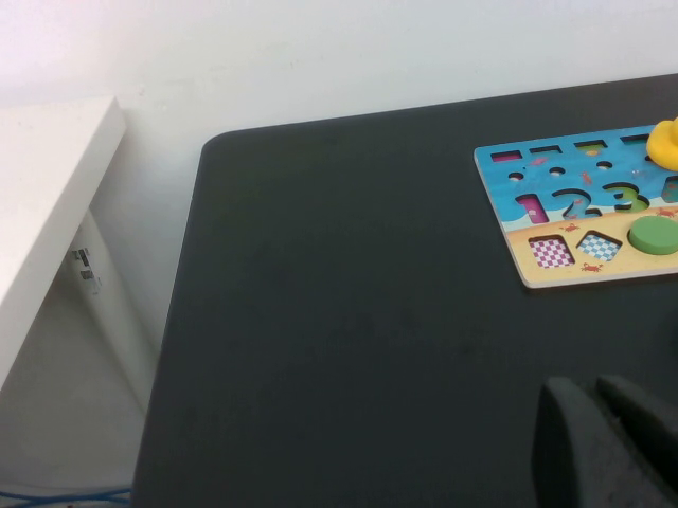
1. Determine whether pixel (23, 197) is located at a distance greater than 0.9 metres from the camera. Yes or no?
no
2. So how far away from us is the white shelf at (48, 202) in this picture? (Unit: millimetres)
I'd say 500 millimetres.
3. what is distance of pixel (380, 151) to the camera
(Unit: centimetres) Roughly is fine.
Roughly 60 centimetres.
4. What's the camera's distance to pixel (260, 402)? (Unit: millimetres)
It's about 405 millimetres away.
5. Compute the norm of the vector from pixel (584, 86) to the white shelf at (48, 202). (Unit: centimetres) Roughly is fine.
They're about 51 centimetres apart.
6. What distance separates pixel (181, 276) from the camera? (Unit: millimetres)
Around 496 millimetres.
